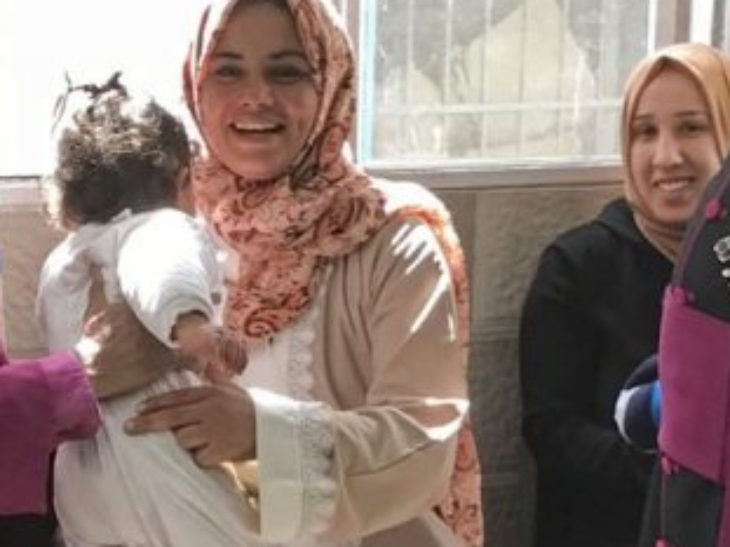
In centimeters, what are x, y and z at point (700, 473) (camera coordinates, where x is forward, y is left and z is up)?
(142, -28, -17)

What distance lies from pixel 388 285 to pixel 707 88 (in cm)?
83

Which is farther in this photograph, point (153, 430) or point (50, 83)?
point (50, 83)

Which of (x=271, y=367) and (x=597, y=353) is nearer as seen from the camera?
(x=271, y=367)

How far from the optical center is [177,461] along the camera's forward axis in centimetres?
205

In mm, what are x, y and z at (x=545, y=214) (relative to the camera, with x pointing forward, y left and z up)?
(3170, -339, 110)

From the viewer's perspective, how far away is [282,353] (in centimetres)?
248

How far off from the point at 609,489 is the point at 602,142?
815 millimetres

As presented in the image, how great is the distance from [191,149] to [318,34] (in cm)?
37

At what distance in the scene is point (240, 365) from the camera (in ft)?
6.67

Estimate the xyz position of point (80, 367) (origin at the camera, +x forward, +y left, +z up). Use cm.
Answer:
(206, 36, -12)

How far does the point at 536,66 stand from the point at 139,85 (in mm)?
1234

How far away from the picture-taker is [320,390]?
2.48 m

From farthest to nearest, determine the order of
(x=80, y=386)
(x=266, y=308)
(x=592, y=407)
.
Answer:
1. (x=592, y=407)
2. (x=266, y=308)
3. (x=80, y=386)

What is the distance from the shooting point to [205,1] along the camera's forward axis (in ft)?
9.75

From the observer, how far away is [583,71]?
3342 mm

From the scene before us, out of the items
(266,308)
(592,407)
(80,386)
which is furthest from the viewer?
(592,407)

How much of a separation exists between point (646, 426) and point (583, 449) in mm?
1022

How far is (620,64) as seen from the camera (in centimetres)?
338

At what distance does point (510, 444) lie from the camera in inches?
124

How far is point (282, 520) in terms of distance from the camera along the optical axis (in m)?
2.12

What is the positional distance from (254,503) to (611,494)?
0.93 m
